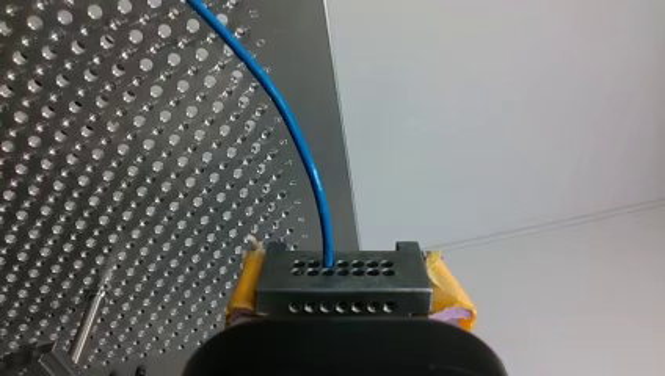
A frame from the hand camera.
The point at x=82, y=340 is farther from the camera than the point at x=173, y=50 by 0.068m.
Checking the point at x=620, y=273 against the point at x=162, y=52, the one with less depth is the point at x=162, y=52.
The distance separating the point at x=162, y=52 and the point at x=58, y=207 is roughly 0.163m.
Out of the point at x=592, y=309 and the point at x=261, y=102, closest to the camera is the point at x=261, y=102.
